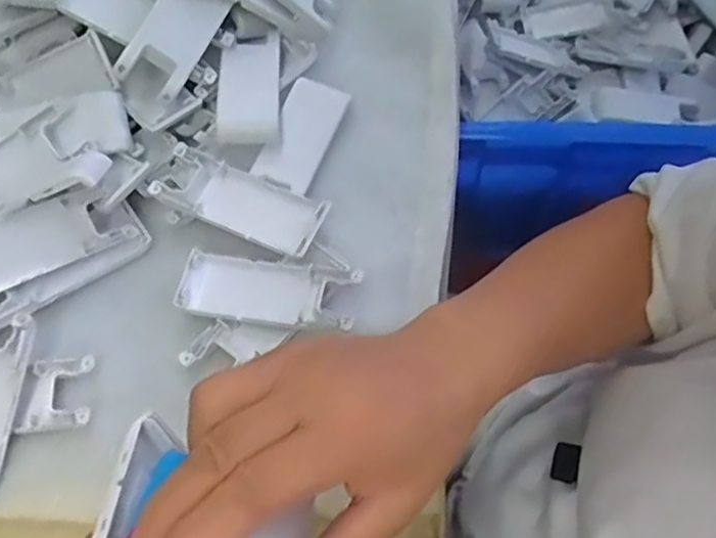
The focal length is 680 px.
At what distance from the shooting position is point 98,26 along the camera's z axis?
43.9cm

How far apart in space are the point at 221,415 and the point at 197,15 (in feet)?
0.992

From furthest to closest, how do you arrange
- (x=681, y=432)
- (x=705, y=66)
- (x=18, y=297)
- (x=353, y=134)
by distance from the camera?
(x=705, y=66) → (x=353, y=134) → (x=18, y=297) → (x=681, y=432)

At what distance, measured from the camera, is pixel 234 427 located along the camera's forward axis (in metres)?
0.239

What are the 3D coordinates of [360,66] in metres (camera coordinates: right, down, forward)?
(0.002, -0.143, 0.484)

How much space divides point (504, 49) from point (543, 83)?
1.94 inches

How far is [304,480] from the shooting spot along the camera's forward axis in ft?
0.744

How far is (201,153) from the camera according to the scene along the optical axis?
0.435 m

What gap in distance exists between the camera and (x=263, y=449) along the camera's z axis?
233 mm

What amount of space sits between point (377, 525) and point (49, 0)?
14.52 inches

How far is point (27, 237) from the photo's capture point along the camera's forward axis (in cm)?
40.7

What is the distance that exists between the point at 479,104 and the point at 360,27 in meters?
0.205

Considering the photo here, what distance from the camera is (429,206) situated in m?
0.443

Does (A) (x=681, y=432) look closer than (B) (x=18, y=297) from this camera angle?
Yes

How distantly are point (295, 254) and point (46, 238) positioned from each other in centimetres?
14.5

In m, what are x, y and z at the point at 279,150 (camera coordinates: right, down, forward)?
(-0.050, -0.076, 0.441)

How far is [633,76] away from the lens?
63.7 centimetres

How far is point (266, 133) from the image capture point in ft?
1.441

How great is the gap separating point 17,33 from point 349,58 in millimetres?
226

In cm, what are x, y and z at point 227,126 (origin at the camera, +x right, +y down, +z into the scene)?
(-8.2, -9.0, 43.7)

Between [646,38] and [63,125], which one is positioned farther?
[646,38]

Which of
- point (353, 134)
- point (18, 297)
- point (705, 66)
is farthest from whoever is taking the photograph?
point (705, 66)

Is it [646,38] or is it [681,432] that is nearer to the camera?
[681,432]
